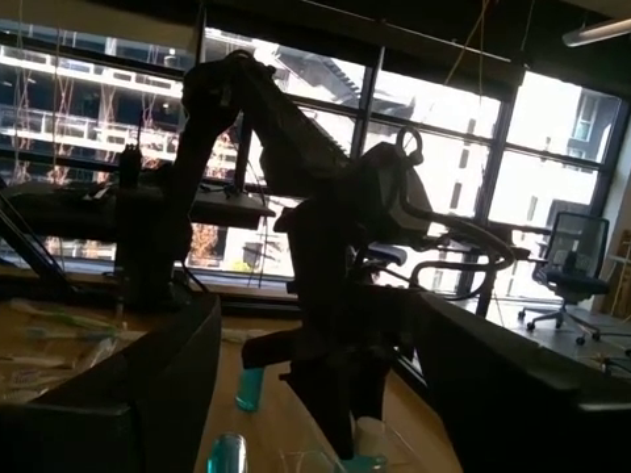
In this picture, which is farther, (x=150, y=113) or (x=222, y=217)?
(x=150, y=113)

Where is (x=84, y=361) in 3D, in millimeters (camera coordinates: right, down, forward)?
(-290, 158, 511)

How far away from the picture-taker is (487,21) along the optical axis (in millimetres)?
4000

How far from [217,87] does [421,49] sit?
151.36 inches

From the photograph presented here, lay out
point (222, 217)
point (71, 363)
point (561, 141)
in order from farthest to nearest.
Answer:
1. point (561, 141)
2. point (222, 217)
3. point (71, 363)

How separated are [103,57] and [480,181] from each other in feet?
12.06

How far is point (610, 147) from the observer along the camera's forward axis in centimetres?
489.9

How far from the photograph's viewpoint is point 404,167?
35.8cm

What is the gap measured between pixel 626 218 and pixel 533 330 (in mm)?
1843

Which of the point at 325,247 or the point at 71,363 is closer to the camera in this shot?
the point at 325,247

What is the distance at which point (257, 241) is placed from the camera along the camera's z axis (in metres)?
3.64

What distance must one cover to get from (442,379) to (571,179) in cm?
551.0

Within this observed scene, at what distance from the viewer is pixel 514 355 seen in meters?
0.07

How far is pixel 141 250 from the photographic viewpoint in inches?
27.51

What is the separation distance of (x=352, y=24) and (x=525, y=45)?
5.757 ft

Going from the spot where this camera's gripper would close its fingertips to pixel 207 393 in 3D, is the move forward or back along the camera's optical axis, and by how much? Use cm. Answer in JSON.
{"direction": "back", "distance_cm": 2.1}

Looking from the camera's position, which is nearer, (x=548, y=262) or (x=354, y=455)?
(x=354, y=455)

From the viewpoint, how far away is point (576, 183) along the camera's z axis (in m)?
4.86

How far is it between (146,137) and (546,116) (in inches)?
156.67

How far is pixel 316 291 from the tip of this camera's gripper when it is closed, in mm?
263

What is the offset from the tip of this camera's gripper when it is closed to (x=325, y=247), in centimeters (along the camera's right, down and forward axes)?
(0.6, -0.9, 26.0)

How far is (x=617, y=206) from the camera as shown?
4.75m

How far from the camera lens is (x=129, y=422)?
0.05 metres

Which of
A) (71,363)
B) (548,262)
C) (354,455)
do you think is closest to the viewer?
(354,455)

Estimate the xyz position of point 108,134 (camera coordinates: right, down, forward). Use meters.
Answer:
(-1.659, -0.817, 3.286)

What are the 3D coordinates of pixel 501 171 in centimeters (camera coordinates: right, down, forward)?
(190.9, -67.2, 454.3)

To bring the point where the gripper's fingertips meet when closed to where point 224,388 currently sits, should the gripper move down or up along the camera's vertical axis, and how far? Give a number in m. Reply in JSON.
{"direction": "down", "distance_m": 0.171}
